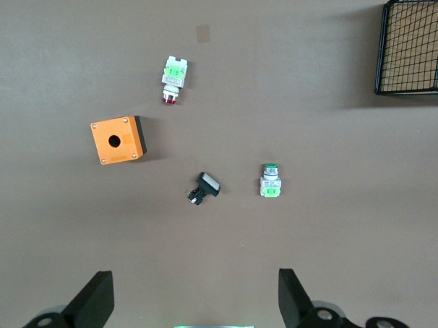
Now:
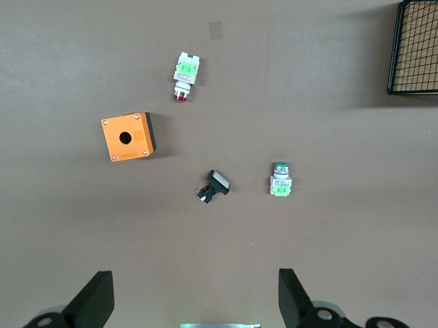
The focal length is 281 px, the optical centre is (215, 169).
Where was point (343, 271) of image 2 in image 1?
[336, 272]
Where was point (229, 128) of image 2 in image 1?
[218, 130]
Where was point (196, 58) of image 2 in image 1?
[184, 61]
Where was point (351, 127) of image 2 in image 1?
[340, 127]
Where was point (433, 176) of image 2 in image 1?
[423, 176]
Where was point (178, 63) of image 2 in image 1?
[166, 66]
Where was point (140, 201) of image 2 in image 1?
[132, 204]
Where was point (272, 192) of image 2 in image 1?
[262, 193]
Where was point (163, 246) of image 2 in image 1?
[155, 248]
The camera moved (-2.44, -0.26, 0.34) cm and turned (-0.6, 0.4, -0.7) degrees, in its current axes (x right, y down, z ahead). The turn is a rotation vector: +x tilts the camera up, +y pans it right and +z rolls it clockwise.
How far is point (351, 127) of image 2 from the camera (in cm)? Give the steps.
Same point in image 1: (340, 127)
Lens distortion: small
Corrected for the turn = (340, 127) rotated by (0.6, -0.4, 0.7) degrees = (338, 126)
Shift in x = 338 - 351 = -13 px
Pixels from centre = 338 - 215 = 123 px
Depth = (focal length * move right - pixels from centre * move ahead) / shift = (281 * (-2.44) - 123 * 0.34) / (-13) = (-685.64 - 41.82) / (-13) = -727.46 / (-13) = 56.0 cm
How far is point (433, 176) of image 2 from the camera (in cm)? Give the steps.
Same point in image 1: (423, 176)
Lens distortion: small
Corrected for the turn = (423, 176) rotated by (0.6, -0.4, 0.7) degrees = (420, 176)
Shift in x = 420 - 433 = -13 px
Pixels from centre = 420 - 215 = 205 px
Depth = (focal length * move right - pixels from centre * move ahead) / shift = (281 * (-2.44) - 205 * 0.34) / (-13) = (-685.64 - 69.7) / (-13) = -755.34 / (-13) = 58.1 cm
